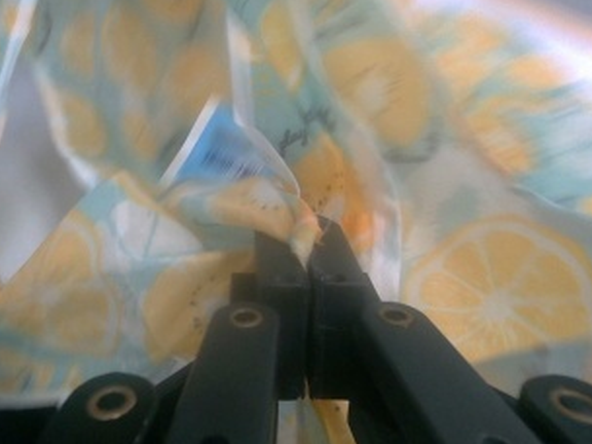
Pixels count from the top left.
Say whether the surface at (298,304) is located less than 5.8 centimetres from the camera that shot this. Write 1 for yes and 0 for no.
0
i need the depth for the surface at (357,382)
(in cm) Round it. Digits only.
8
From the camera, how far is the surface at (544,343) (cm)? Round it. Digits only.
19
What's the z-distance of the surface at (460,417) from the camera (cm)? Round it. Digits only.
5
